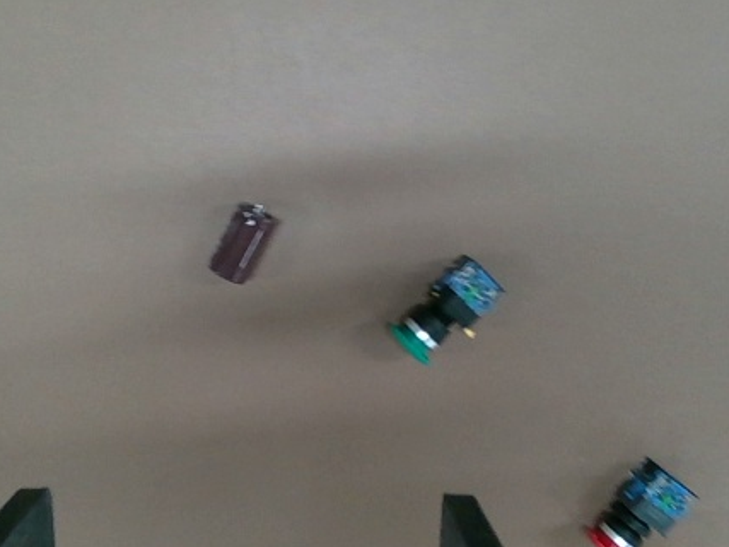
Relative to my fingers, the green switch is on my right.
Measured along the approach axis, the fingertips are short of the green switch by 30.0cm.
